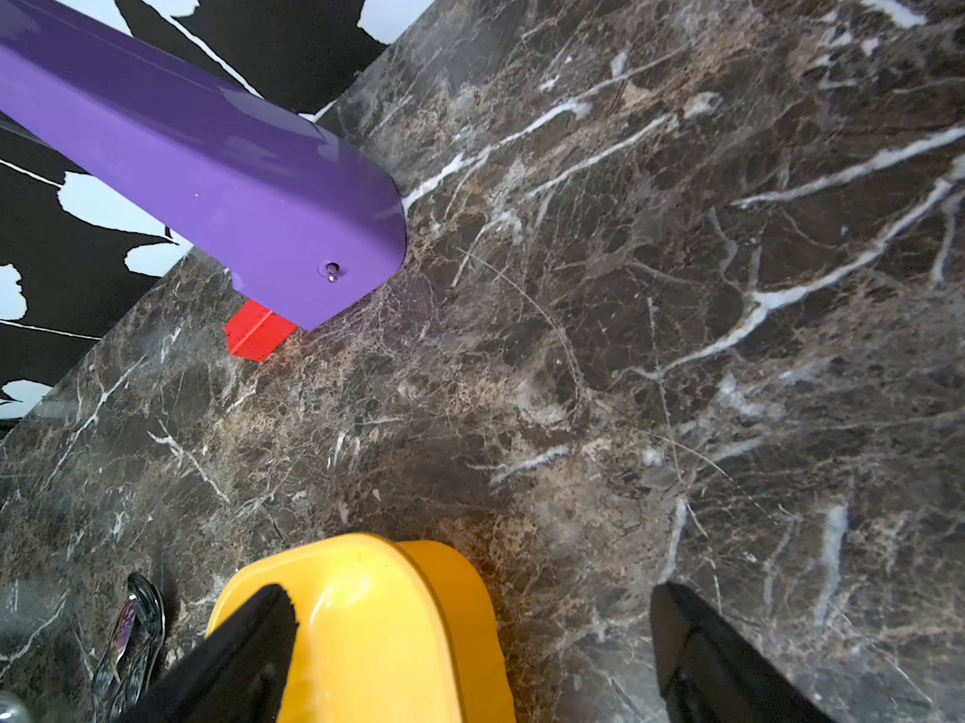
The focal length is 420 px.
If you counted objects on each side of the photo's vertical midline, which side's count, right or left, would include the purple wedge stand seen at 237,172? Left.
Does moving the small red block seen at 258,328 to the image centre require increasing its x-coordinate? Yes.
If a plan requires the small red block seen at 258,328 to be right of the gripper in the camera view, is that requirement met? No.
